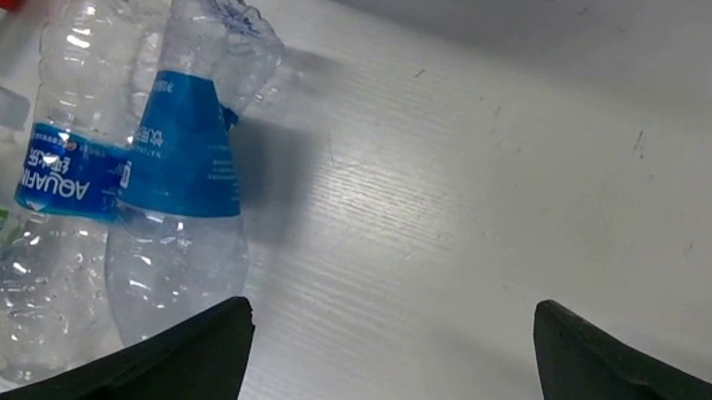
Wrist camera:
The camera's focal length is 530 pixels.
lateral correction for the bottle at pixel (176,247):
Left.
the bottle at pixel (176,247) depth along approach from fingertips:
8.1 centimeters.
